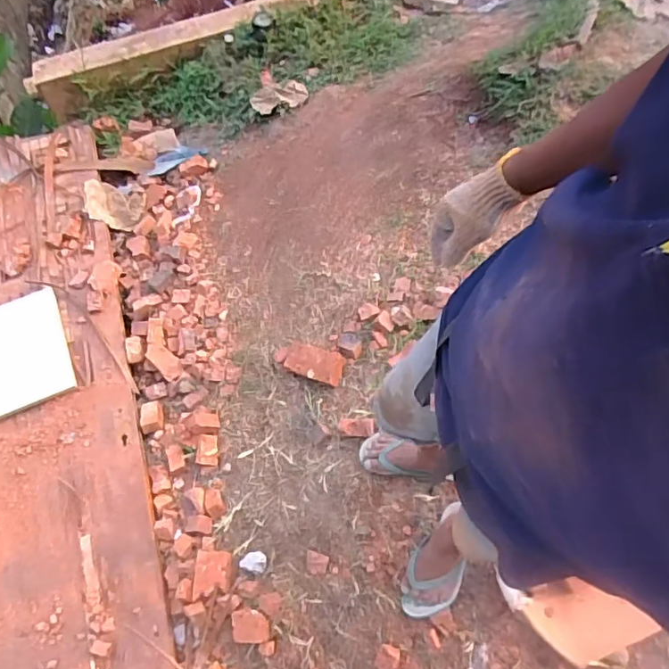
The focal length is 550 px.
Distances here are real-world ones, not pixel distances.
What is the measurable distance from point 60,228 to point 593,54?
1.64 metres

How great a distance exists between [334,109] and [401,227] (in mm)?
523

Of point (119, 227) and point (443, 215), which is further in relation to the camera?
point (119, 227)

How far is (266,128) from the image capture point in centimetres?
181.7

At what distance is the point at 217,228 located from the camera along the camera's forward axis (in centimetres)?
171.5

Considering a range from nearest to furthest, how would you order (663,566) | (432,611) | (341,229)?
(663,566)
(432,611)
(341,229)

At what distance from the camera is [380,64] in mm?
1852

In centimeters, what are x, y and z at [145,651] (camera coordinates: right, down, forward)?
(-44.1, 74.0, 122.8)

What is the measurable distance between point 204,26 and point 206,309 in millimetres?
984

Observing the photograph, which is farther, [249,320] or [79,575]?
[249,320]

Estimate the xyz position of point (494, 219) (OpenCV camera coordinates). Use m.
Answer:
(0.168, -0.119, 0.594)

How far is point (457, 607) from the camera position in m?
1.14

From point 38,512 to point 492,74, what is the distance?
1.72 m

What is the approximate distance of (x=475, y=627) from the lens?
111.7 centimetres

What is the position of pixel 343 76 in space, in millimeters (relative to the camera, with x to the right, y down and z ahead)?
(27, -840, 1850)

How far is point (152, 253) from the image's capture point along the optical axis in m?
1.71

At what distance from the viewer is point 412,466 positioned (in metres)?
1.20

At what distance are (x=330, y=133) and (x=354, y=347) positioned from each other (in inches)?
29.37

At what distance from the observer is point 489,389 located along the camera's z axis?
390 mm

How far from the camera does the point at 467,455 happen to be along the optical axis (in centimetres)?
47.5

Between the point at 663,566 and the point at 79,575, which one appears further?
the point at 79,575

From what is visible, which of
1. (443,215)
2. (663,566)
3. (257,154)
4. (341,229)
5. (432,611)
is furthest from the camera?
(257,154)

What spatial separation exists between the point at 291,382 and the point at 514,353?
1127 millimetres
